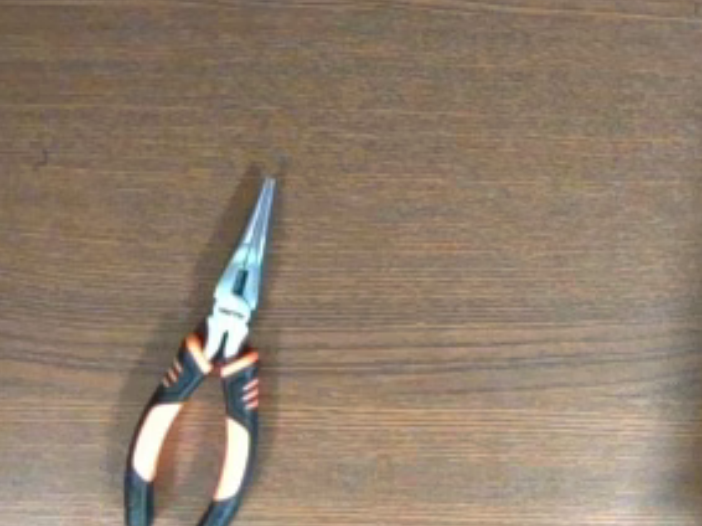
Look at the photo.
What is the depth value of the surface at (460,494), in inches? 14.3 in.
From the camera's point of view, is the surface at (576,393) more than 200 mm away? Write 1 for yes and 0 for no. 1
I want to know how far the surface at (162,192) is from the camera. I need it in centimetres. 36.3 cm.
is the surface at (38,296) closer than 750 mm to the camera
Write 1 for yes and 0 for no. 1
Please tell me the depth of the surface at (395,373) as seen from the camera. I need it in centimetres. 36.3 cm.
